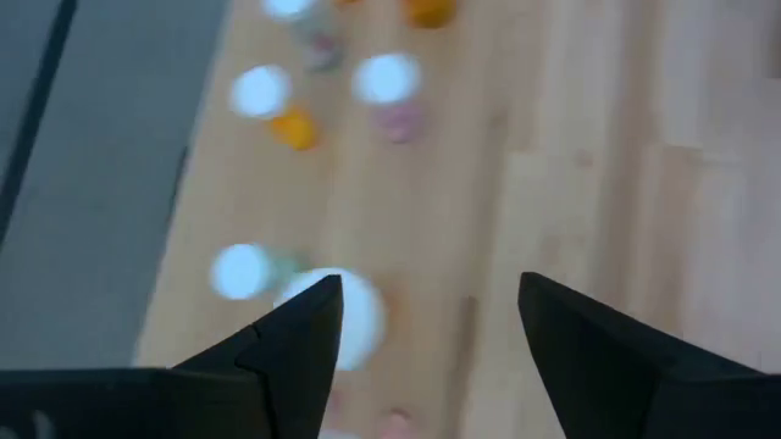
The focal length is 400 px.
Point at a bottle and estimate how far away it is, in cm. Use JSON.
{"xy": [261, 85], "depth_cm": 19.5}
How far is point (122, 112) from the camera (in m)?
1.286
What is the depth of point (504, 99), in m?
0.245
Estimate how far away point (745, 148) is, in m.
0.364
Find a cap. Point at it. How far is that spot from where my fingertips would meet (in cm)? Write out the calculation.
Where the fingertips would meet: at (431, 292), depth: about 11.0 cm
Cap: at (386, 78), depth: about 19.0 cm
Forward = object depth - fingertip depth = 19.0 - 11.0 = 8.0 cm
Right of the fingertips: about -1.4 cm
Down from the fingertips: about -8.9 cm
Distance = sqrt(forward^2 + right^2 + down^2) = sqrt(8.0^2 + (-1.4)^2 + (-8.9)^2) = 12.0 cm
